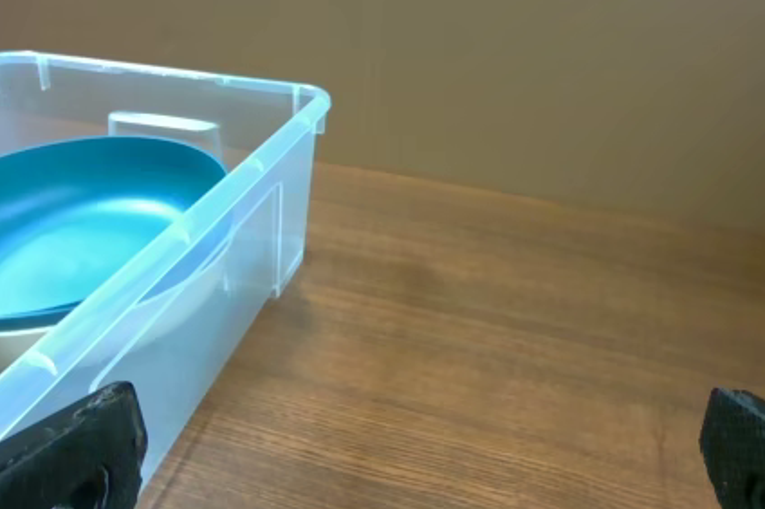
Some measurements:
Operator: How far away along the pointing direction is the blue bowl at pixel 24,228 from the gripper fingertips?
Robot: Something like 28.6 cm.
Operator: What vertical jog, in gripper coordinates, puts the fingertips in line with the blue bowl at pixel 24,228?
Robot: The gripper should go 11.6 cm down.
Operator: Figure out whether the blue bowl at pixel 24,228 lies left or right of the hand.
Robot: Pretty sure it's left.
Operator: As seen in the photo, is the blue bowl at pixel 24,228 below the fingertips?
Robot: No.
